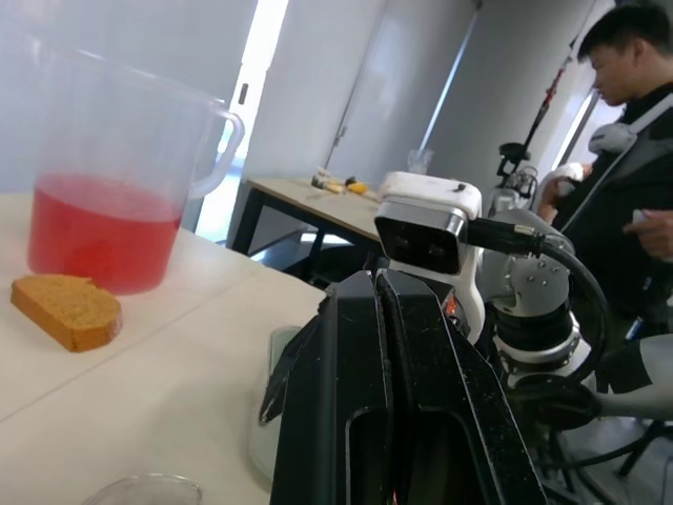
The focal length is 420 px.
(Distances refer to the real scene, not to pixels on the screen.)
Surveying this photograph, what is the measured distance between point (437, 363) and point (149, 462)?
12.73 inches

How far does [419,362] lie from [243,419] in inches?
14.33

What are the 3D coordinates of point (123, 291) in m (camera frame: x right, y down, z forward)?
(-0.261, 0.046, 0.502)

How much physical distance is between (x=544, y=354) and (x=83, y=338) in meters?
0.413

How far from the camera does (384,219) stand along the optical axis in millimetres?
196

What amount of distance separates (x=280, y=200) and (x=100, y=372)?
1067mm

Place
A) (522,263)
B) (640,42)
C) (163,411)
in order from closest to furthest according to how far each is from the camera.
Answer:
(522,263)
(163,411)
(640,42)

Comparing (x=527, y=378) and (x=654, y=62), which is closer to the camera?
(x=527, y=378)

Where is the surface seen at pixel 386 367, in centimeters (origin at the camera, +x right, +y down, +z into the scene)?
(0.7, 1.7, 6.2)

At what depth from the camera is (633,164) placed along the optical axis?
94.7cm

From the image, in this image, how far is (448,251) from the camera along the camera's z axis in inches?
7.70

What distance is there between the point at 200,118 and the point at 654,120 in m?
1.009

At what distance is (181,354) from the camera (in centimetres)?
44.4

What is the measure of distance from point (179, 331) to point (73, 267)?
13.9cm

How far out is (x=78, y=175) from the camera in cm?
44.9

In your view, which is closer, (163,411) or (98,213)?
(163,411)

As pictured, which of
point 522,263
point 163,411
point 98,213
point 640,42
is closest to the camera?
point 522,263

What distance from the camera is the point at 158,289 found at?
547 mm

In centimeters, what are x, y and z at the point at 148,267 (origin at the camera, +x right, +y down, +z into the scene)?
(-23.9, 1.7, 52.2)

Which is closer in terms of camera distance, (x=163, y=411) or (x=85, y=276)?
(x=163, y=411)

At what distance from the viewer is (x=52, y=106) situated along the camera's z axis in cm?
44.0

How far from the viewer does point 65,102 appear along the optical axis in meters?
0.431

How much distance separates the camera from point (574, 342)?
0.331m
